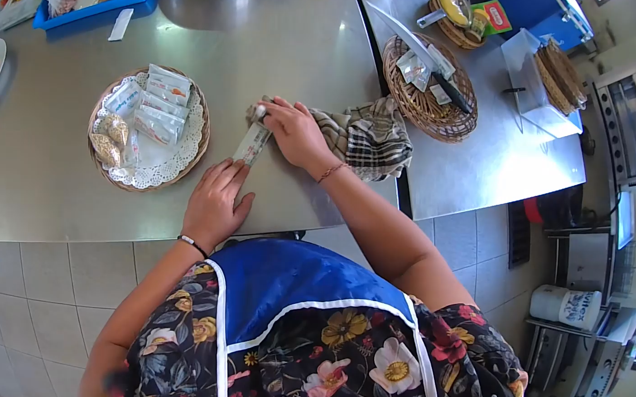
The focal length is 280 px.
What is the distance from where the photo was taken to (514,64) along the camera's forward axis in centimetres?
69.3

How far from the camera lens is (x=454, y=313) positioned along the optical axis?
0.776 feet

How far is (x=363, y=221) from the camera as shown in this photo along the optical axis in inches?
14.87

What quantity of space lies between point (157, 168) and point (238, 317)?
0.285 m

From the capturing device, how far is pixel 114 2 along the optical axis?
1.184ft

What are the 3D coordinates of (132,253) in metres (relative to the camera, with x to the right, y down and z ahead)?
(-0.875, 0.271, 1.110)

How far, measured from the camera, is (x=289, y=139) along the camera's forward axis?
406 mm

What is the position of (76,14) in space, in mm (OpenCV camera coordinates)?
(-510, -419, 336)

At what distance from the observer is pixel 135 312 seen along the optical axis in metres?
0.278

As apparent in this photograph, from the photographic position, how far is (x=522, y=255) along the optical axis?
187.0cm

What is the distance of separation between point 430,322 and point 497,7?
3.050 feet

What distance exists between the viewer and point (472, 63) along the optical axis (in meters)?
0.752

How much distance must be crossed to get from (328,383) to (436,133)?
1.567ft

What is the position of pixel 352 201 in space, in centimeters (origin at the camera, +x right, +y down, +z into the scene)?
(4.7, 0.4, 38.6)

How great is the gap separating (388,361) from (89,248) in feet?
4.854

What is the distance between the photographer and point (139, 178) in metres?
0.370

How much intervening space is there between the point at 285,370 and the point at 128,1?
0.684 meters
